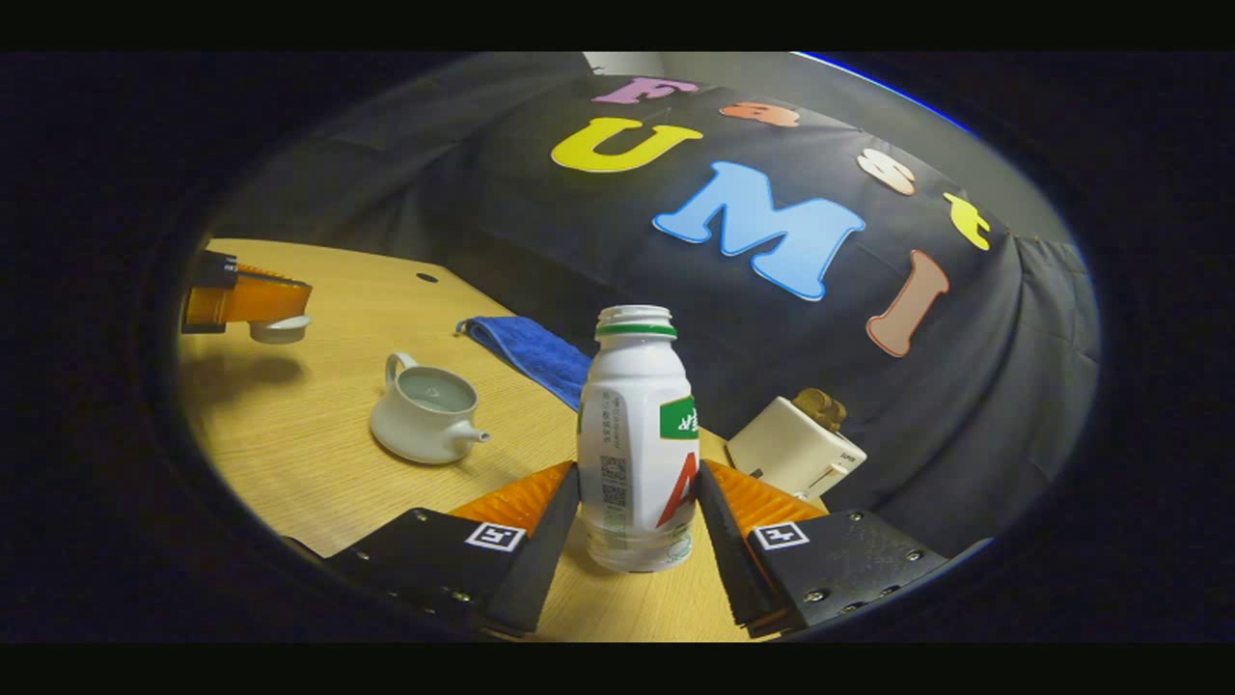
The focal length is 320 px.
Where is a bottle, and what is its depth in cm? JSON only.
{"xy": [641, 461], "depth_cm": 12.3}
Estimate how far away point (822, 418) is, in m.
0.390
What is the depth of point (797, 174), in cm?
46.0
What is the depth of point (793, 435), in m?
0.392
